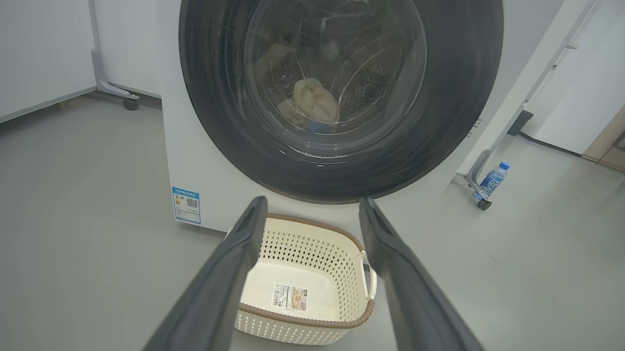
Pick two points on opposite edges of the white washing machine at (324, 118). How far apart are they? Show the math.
True span ~ 60.2 cm
Edge pixels: (163, 118), (491, 118)
Apparent span = 491 - 163 = 328 px
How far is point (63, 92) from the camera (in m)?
0.889
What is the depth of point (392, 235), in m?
0.079
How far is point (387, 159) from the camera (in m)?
0.435
